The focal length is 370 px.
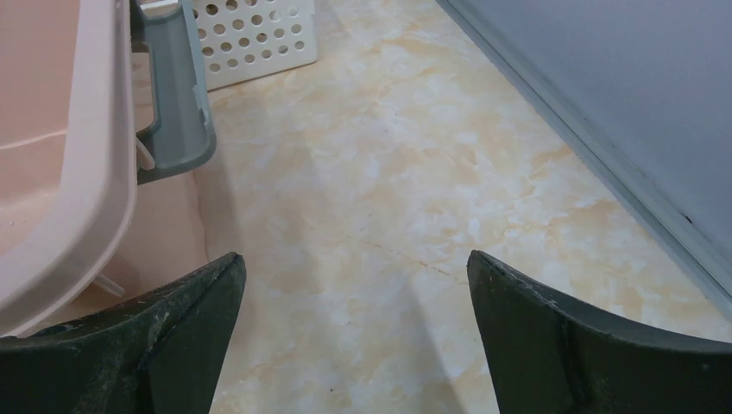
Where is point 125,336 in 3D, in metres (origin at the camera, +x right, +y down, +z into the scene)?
(-0.048, 0.026, 0.074)

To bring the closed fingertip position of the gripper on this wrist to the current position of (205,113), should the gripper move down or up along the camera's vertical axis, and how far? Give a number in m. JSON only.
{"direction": "up", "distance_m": 0.056}

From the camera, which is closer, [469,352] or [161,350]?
[161,350]

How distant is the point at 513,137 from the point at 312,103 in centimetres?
16.4

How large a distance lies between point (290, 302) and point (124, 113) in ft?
0.46

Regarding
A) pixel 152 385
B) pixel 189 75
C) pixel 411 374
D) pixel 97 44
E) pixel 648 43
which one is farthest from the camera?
pixel 648 43

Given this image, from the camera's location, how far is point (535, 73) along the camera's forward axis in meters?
0.33

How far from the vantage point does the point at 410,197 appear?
0.846 feet

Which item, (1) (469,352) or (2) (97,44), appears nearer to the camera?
(2) (97,44)

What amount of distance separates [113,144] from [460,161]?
0.728 ft

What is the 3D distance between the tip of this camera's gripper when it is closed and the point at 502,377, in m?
0.07

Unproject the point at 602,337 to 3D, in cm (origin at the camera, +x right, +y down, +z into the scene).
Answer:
(4.5, 2.4, 7.0)

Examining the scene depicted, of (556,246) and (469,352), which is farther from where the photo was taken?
(556,246)

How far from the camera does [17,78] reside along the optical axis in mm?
234

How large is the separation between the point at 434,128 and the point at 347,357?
0.594 ft

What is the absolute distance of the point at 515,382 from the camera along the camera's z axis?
10.5cm

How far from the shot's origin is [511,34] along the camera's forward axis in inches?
14.28

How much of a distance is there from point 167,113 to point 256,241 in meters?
0.12

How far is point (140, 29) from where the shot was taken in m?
0.17

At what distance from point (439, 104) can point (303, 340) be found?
21.1cm

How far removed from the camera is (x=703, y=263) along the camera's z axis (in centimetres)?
22.2

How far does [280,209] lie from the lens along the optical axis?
0.26 meters

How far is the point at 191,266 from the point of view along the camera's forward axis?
192 millimetres

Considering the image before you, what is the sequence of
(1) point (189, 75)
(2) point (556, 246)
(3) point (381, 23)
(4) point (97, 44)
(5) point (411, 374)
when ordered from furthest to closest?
(3) point (381, 23) → (2) point (556, 246) → (5) point (411, 374) → (1) point (189, 75) → (4) point (97, 44)

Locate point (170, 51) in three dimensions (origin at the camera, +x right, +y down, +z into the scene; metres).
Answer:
(-0.086, -0.069, 0.162)

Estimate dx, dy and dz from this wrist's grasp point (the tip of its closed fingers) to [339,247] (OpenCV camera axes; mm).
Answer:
(-13, 4, 90)

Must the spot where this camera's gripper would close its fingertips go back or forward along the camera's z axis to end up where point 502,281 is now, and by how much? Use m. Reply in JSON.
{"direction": "back", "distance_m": 0.034}
